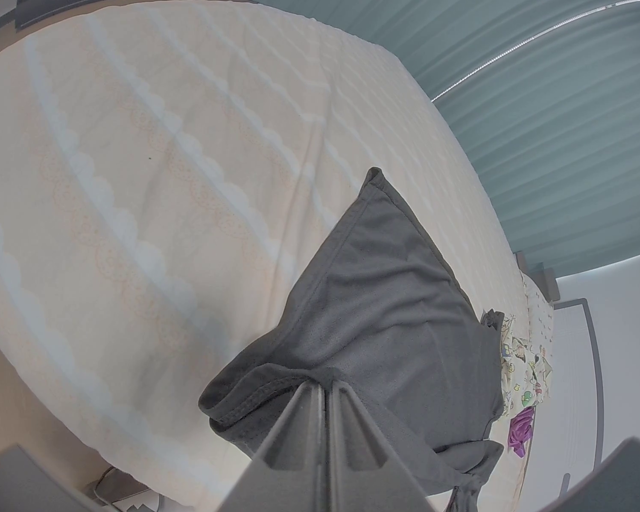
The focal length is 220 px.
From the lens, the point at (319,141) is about 0.232m away.
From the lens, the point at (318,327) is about 0.165m away.
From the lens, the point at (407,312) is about 0.236m away.
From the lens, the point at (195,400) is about 0.105m away.
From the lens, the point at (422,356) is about 0.236m away.
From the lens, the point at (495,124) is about 1.036m away.
